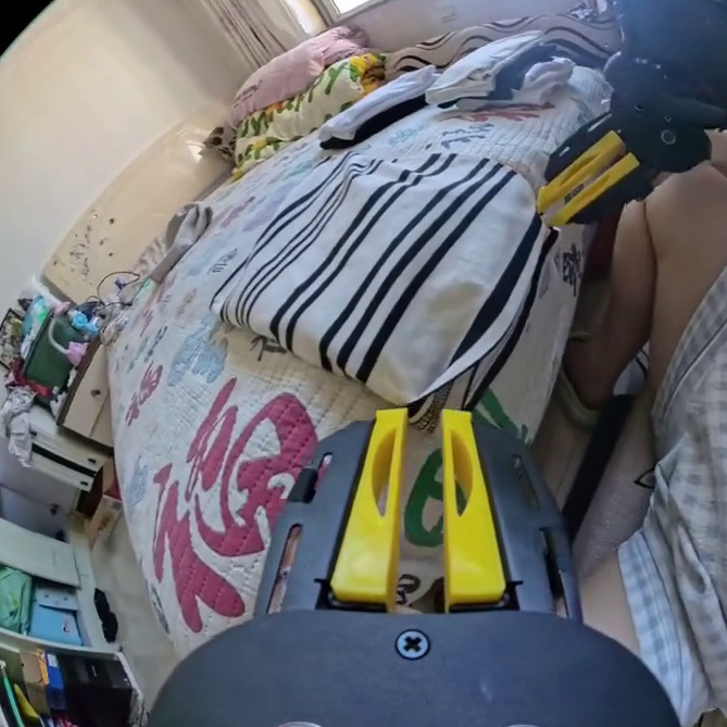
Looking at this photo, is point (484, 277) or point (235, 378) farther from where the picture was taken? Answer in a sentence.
Depth comparison of point (484, 277) and point (235, 378): the farther is point (235, 378).

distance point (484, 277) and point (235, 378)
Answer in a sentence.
The straight-line distance between point (484, 277) and point (235, 378) is 26.2 cm.

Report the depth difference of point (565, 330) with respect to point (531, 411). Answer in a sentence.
The extra depth of point (565, 330) over point (531, 411) is 8.0 cm.

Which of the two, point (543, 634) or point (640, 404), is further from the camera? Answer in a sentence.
Between point (640, 404) and point (543, 634), the one that lies farther from the camera is point (640, 404).

